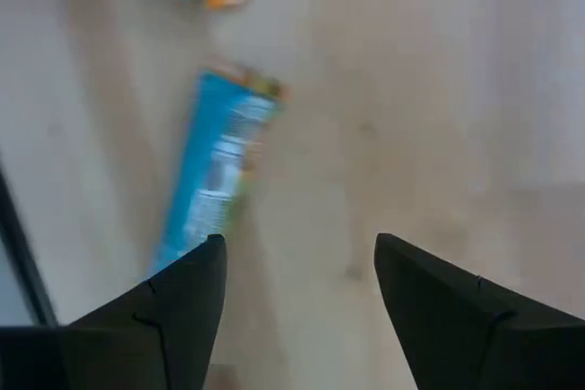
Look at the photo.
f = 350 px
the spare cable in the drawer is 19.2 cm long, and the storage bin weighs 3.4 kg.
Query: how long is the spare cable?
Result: the spare cable is 19.2 cm long.
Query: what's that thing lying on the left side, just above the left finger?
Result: a blue wrapped bar
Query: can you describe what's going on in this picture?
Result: two black gripper fingers reach in from the bottom over a pale, wood-look surface. a blue wrapped bar lies on the left, and a bit of something orange pokes in at the top edge. the view is pretty blurry.
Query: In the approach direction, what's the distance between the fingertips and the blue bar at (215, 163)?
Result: Approximately 0.038 meters.
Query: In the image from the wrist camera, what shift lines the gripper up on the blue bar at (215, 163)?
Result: 0.034 meters left, 0.018 meters up.
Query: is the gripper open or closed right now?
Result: the gripper is open, with a wide gap between its fingers.
